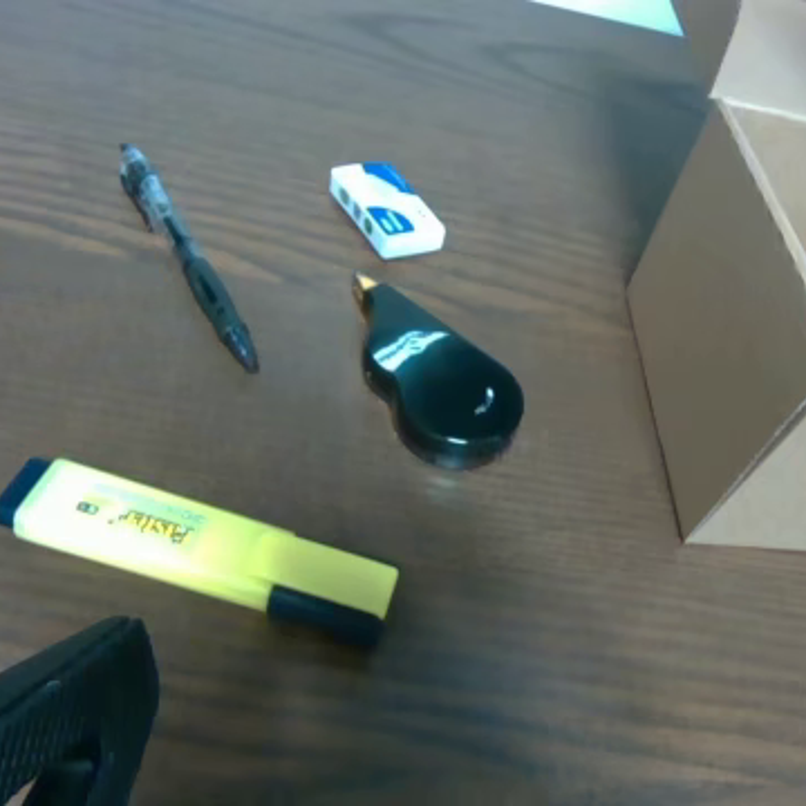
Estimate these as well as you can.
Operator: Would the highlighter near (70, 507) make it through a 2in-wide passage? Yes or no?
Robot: yes
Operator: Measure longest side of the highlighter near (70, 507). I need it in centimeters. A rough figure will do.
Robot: approx. 11cm
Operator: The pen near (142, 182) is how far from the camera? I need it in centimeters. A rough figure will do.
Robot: approx. 31cm
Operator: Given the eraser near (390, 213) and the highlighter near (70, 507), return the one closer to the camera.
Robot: the highlighter
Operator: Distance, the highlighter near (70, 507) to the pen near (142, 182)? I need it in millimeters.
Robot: approx. 162mm
